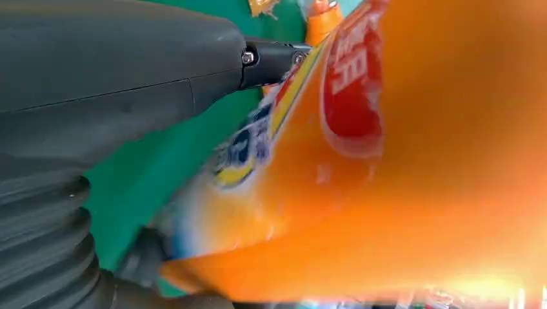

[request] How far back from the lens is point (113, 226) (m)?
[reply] Roughly 0.274 metres
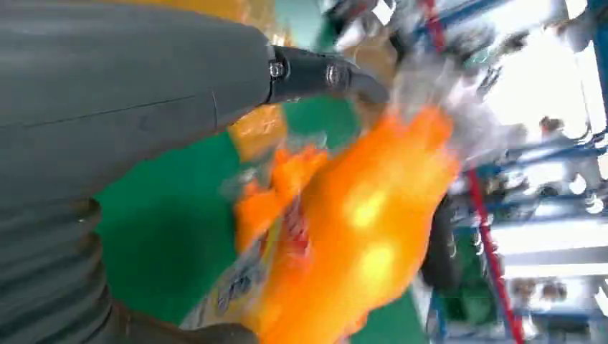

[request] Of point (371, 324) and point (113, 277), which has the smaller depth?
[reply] Point (113, 277)
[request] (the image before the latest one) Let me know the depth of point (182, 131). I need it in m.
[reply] Roughly 0.317 metres
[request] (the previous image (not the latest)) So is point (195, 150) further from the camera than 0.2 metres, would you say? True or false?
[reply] True
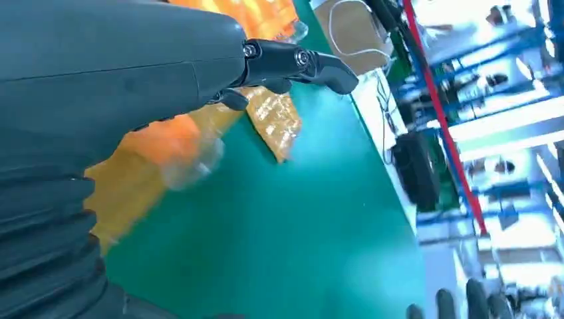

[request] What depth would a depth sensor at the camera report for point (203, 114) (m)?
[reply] Roughly 0.351 metres
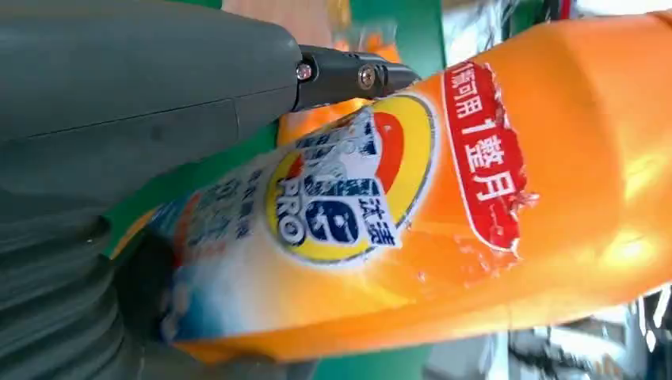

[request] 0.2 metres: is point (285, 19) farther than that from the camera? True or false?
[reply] True
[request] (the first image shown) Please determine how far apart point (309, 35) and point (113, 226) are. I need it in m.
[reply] Roughly 0.375 metres
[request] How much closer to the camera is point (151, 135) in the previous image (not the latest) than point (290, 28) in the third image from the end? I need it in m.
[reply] 0.377 metres
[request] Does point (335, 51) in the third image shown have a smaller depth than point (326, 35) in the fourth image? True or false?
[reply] False
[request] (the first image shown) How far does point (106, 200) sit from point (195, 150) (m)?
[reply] Roughly 0.110 metres
